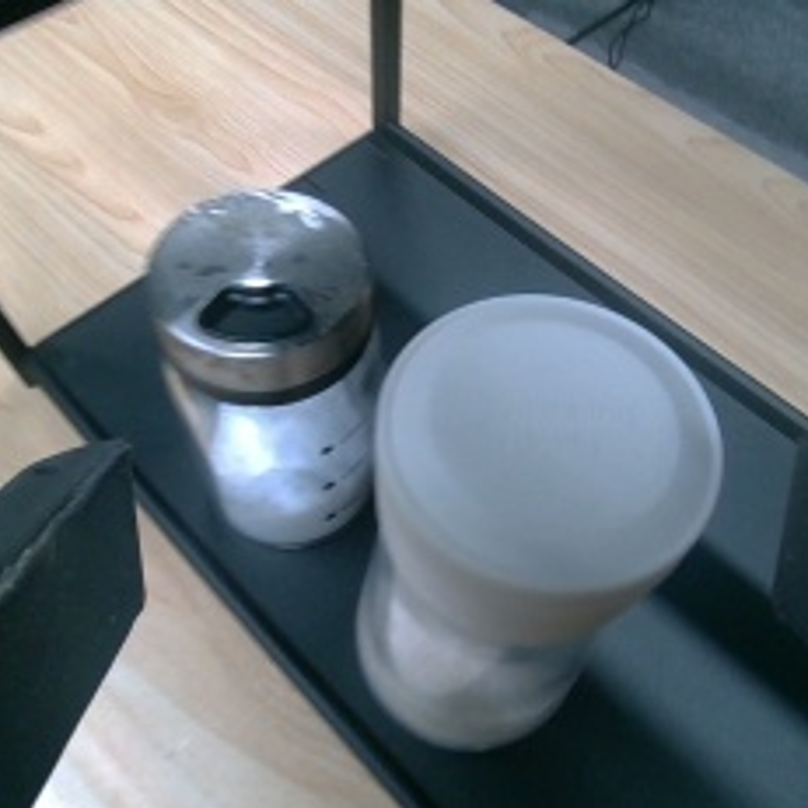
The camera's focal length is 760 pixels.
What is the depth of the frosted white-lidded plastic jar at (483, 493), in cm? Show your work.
Actual span ≈ 4.9 cm
Edge pixels: (379, 406), (623, 610)
Span in pixels = √((623 − 379)² + (610 − 406)²) = 318 px
Depth = focal length × actual span / span in pixels = 760 × 4.9 / 318 = 11.7 cm
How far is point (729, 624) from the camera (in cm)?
24.5
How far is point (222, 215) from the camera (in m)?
0.185
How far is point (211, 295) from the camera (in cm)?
17.4
